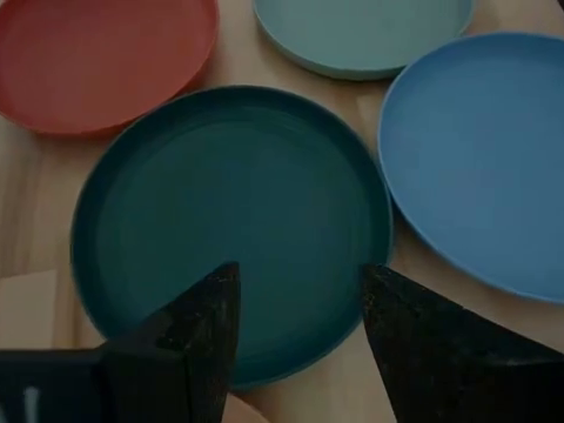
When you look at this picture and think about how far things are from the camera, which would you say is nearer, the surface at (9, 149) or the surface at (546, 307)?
The surface at (546, 307) is closer to the camera.
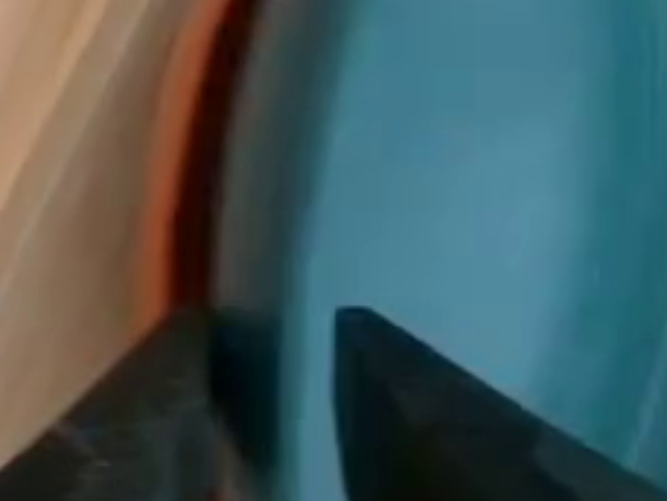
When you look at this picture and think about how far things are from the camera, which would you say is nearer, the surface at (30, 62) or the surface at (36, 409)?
The surface at (36, 409) is closer to the camera.
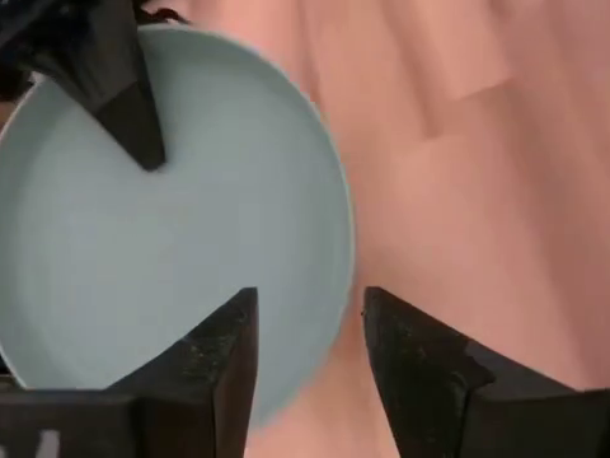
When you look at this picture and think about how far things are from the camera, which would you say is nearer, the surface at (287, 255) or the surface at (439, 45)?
The surface at (287, 255) is closer to the camera.
